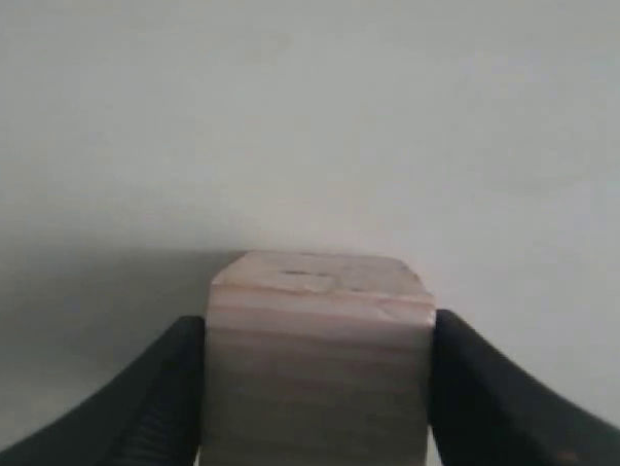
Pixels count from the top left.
### Could you tell me how far apart the spot at 78,274 and the tan layered cube @ 321,323 really are (m)? Answer in JSON.
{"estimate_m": 0.093}

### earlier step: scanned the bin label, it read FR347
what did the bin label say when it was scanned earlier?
FR347

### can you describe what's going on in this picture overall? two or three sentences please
it's a dim, slightly blurry close-up looking toward a plain pale grey surface. a blocky pinkish-tan object sits at the bottom of the frame, with dark gripper fingers on both sides of it. the rest of the view is empty apart from some soft shadow on the left.

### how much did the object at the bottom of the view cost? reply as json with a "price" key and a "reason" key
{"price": null, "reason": "can't tell the price from a photo"}

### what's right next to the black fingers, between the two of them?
a pinkish-tan blocky object

### Ranking the spot at 399,295 and the spot at 483,393 by distance from the camera, which comes out farther? Answer in JSON.
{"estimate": "spot at 399,295"}

